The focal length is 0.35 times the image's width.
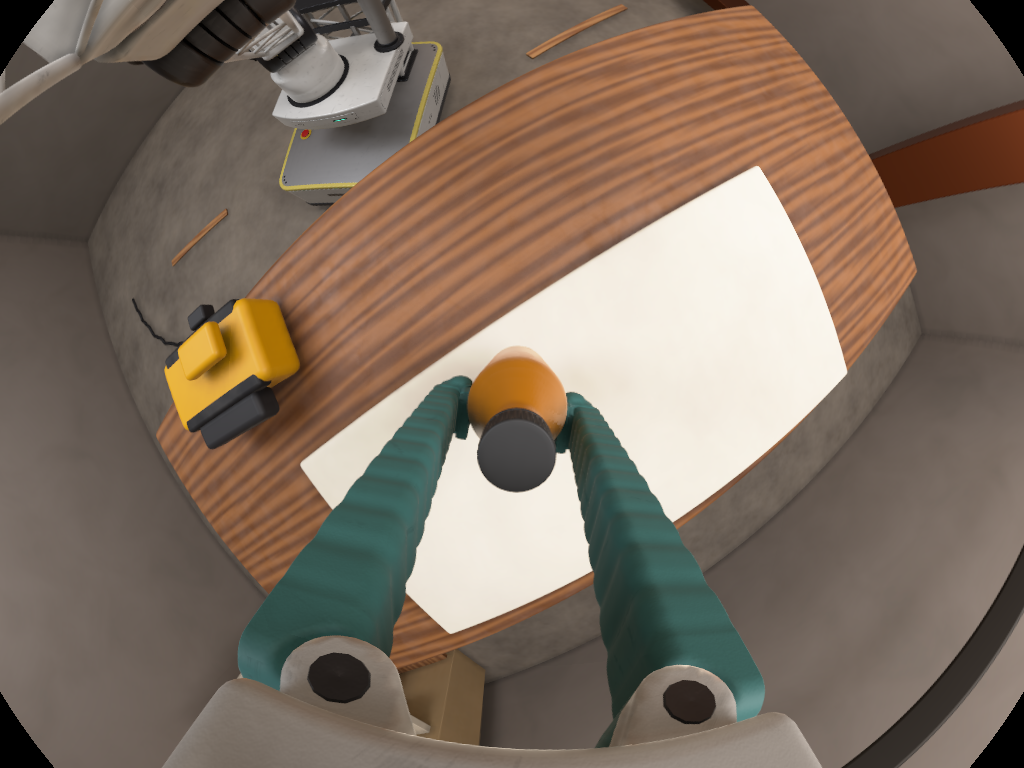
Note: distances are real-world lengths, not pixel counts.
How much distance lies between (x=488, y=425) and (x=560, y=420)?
8.4 cm

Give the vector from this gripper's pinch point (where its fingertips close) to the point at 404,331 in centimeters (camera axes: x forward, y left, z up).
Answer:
(23.8, 16.9, 10.7)

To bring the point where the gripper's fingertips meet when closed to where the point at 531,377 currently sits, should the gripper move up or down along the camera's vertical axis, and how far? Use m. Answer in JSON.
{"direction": "up", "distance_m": 0.029}

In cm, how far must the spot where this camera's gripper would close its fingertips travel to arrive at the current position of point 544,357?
23.2

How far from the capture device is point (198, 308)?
44.0cm

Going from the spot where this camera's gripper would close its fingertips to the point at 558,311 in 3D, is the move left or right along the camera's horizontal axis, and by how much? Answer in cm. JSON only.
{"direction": "right", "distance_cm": 6.5}

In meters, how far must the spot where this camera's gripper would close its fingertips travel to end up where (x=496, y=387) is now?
0.092

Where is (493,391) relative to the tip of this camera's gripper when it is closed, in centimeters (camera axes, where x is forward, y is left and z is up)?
(-8.9, 1.3, 2.0)

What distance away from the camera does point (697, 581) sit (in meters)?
0.075

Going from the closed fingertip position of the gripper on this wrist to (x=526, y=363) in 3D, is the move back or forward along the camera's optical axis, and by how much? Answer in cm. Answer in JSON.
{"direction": "back", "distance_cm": 6.9}

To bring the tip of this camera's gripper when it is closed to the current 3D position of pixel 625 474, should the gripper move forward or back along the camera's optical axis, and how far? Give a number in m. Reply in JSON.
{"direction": "back", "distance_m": 0.155}

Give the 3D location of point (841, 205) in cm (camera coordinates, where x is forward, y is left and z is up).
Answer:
(48.3, -72.5, 39.3)

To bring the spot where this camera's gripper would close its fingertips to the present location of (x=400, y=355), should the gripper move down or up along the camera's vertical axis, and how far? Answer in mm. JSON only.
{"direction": "up", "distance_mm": 69}

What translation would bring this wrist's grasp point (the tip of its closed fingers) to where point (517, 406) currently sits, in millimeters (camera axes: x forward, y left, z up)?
(-117, -1, 13)

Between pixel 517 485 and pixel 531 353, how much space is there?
174 millimetres

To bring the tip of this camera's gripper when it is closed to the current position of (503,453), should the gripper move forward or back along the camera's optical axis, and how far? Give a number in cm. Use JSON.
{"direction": "back", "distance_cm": 15.3}

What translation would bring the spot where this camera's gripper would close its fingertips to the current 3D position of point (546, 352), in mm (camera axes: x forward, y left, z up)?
(217, -48, 70)

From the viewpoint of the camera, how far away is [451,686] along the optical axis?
133.3 cm

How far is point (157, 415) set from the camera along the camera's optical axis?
4.627 ft
